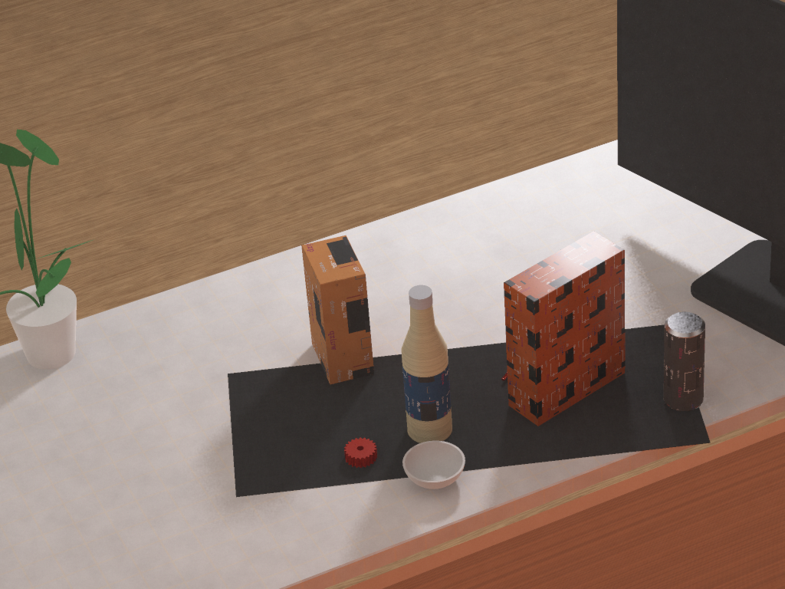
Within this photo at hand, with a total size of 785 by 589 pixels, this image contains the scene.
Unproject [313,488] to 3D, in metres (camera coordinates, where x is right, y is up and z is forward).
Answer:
(-0.102, -0.253, 2.987)

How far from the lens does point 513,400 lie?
307.7 centimetres

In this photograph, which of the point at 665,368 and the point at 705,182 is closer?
the point at 665,368

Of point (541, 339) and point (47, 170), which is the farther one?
point (47, 170)

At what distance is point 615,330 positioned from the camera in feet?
10.075

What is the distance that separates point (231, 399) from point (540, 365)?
44.1 cm

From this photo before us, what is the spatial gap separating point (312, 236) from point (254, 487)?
191.3cm

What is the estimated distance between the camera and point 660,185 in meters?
3.320

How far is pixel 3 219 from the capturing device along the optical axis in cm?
499.2

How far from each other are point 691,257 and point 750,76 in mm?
354

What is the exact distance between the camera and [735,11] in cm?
303.6

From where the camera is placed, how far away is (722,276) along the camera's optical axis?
3.273m

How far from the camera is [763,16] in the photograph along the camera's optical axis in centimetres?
300.3

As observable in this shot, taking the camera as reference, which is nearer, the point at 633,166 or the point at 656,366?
the point at 656,366

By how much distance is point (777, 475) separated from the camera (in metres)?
2.647

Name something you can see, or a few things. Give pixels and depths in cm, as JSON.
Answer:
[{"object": "bowl", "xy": [434, 464], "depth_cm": 300.2}, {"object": "gear", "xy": [360, 452], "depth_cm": 301.2}]

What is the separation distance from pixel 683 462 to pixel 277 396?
74.0cm

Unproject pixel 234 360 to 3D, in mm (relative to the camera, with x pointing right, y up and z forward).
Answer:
(-221, -93, 3207)
